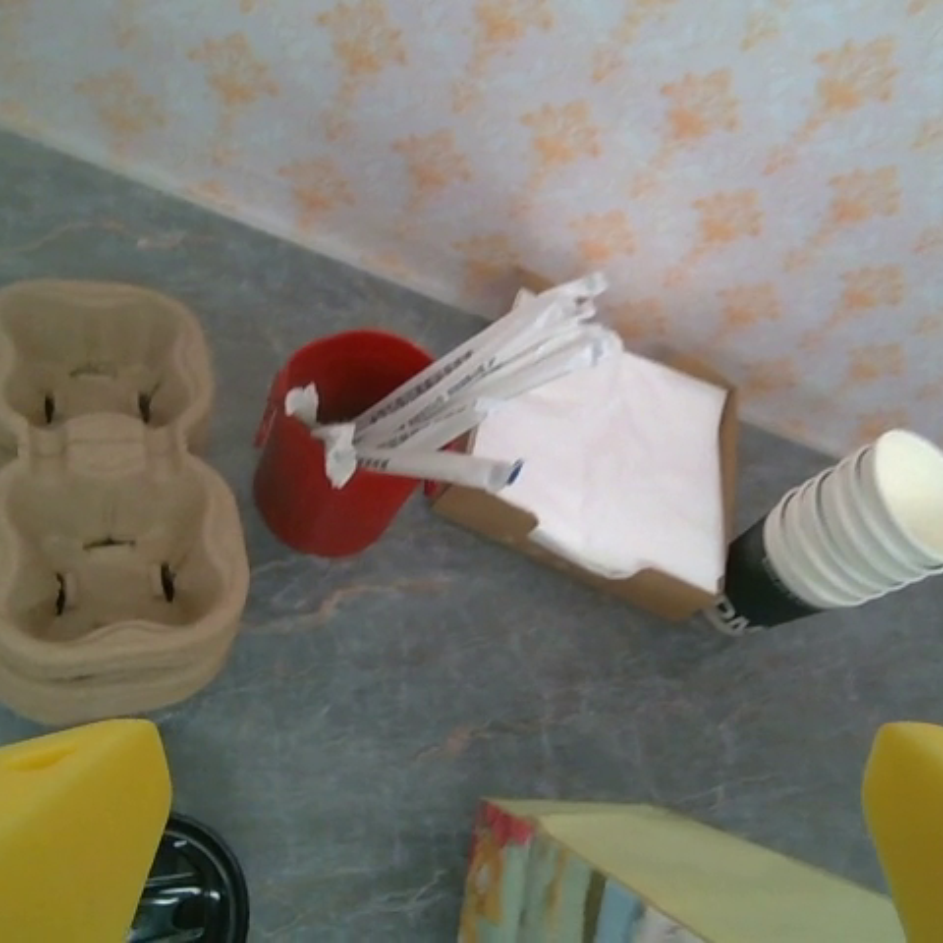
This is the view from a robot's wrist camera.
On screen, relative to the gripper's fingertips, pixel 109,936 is lower.
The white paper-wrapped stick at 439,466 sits 26.2 centimeters from the gripper's fingertips.
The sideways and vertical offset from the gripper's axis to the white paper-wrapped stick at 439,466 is 3.5 centimeters left and 7.8 centimeters down.
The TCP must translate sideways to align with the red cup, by 9.7 centimeters left.
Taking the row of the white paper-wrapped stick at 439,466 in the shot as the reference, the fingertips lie below it.
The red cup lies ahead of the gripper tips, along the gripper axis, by 37.2 centimeters.
